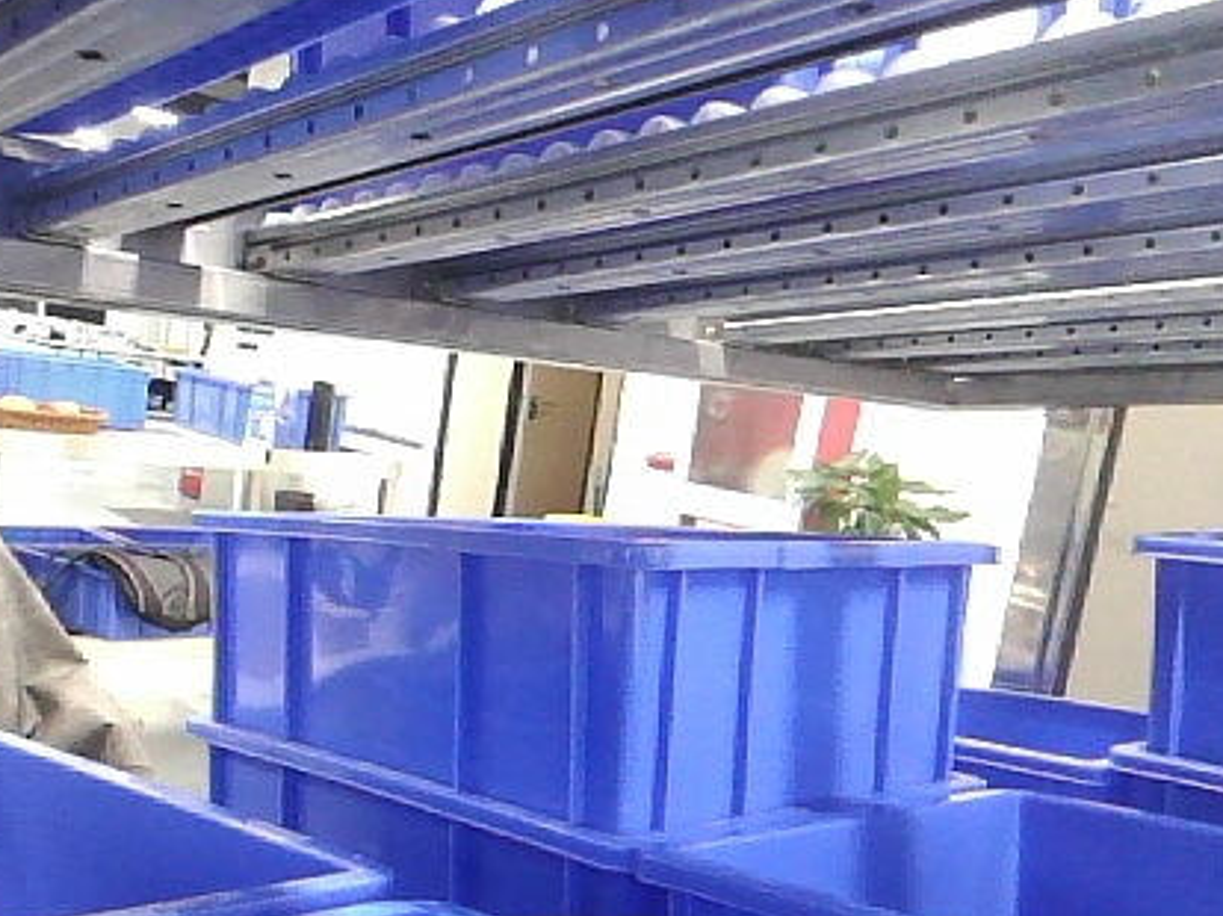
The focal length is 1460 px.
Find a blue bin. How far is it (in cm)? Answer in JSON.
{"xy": [589, 678], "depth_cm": 75.6}
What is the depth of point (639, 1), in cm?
48.5
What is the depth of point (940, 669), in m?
0.914
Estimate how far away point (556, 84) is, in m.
0.541
